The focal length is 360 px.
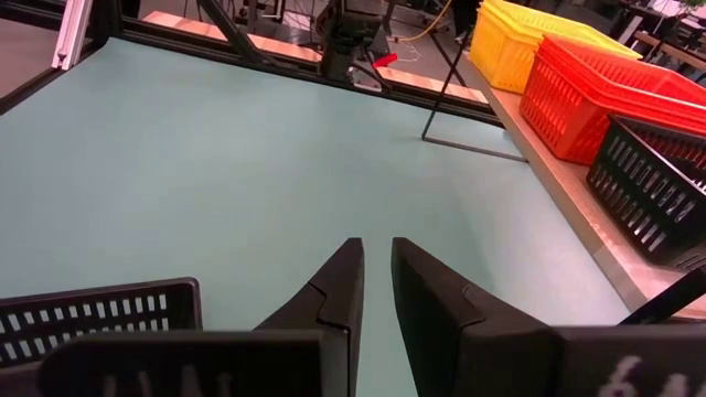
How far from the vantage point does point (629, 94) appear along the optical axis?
252mm

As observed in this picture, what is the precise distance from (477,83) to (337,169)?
20.2 centimetres

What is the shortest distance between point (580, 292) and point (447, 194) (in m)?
0.187

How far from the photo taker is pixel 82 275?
0.276m

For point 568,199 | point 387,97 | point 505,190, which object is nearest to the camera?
point 568,199

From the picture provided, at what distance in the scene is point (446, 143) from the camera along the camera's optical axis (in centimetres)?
57.5

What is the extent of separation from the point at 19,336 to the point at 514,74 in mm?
466

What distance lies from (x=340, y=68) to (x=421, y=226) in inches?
12.90

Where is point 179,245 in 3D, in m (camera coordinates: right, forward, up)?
(-0.155, 0.318, -0.044)

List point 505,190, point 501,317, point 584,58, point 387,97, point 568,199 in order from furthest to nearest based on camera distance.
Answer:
point 387,97
point 505,190
point 584,58
point 568,199
point 501,317

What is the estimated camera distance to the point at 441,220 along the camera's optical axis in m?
0.435

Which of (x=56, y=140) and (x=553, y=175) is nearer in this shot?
(x=553, y=175)

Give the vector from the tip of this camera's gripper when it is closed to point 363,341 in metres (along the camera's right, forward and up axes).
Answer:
(-0.003, 0.183, -0.100)

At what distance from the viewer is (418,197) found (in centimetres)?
45.7

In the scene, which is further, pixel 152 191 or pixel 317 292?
pixel 152 191

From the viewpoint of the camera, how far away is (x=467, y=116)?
0.667 m

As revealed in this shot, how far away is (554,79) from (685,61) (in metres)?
3.495

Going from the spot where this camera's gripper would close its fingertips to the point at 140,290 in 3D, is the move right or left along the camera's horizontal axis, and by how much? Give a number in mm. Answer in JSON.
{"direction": "left", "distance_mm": 143}

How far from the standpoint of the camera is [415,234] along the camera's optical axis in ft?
1.329

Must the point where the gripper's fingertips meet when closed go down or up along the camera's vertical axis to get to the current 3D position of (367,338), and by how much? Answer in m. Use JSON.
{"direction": "down", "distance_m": 0.098}

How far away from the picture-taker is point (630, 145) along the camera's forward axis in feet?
0.756

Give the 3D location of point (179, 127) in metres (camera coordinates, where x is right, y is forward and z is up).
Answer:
(-0.215, 0.441, 0.084)

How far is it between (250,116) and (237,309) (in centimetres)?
29.5

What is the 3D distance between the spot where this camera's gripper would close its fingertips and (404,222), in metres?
0.310

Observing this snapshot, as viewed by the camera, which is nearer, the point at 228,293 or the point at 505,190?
the point at 228,293

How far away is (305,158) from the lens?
45.9 cm

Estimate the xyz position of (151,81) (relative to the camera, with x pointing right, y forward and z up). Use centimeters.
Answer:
(-28.4, 50.2, 16.1)
